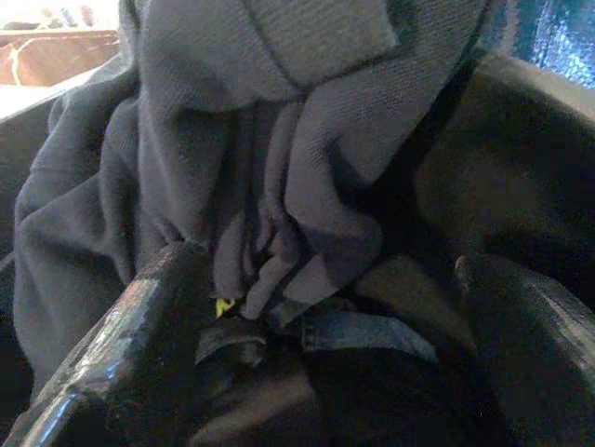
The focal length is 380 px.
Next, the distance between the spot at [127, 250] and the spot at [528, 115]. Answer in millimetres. 133 mm
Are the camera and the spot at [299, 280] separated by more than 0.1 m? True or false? True
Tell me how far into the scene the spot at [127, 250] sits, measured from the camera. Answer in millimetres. 135 mm
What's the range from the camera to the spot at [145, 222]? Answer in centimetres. 13.2 cm
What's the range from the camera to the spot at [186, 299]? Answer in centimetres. 7.9 cm
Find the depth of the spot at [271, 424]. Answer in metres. 0.171 m
